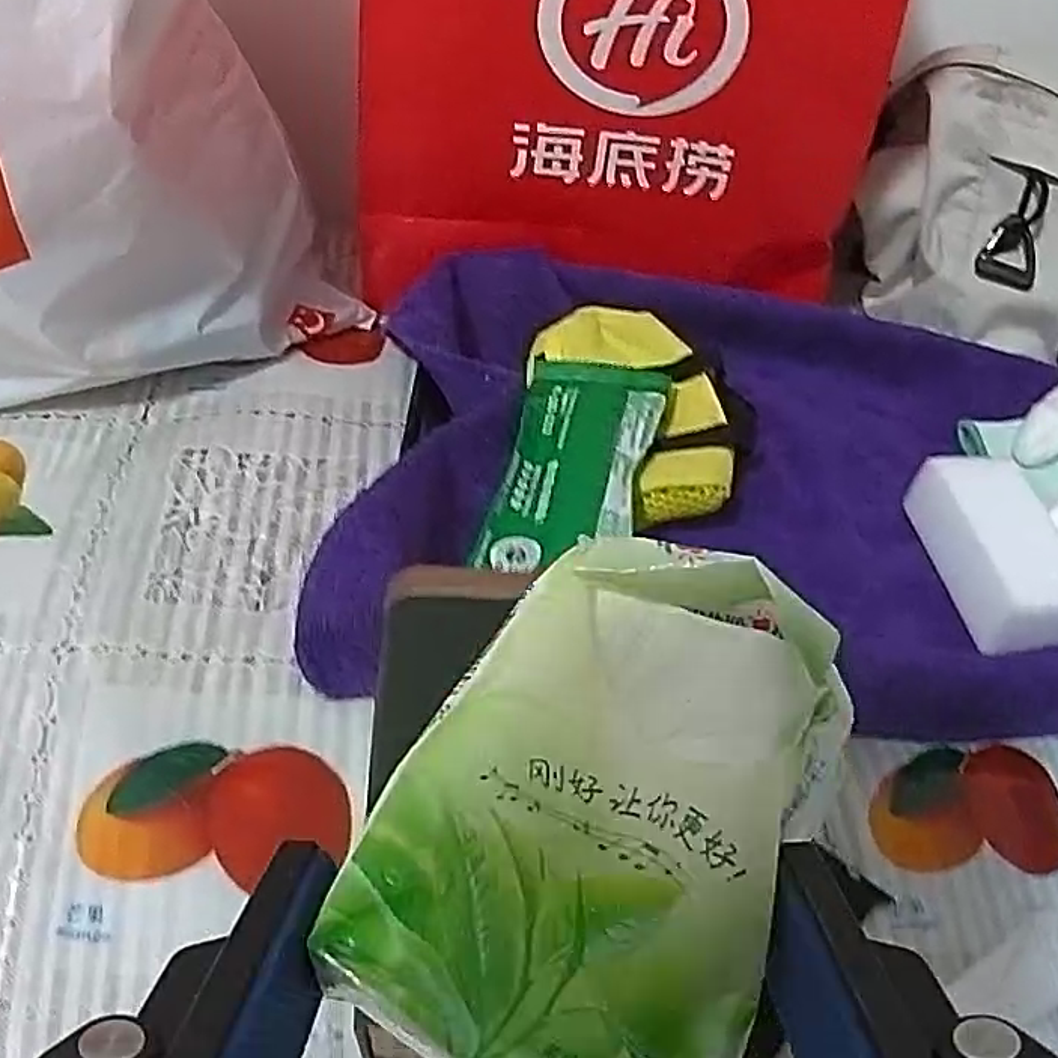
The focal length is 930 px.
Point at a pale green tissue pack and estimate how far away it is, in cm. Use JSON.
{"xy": [548, 900], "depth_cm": 10.6}
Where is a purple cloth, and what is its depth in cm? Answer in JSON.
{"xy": [858, 405], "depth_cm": 41.9}
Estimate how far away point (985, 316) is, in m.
0.419
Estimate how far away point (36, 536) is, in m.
0.309
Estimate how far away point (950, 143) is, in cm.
39.7
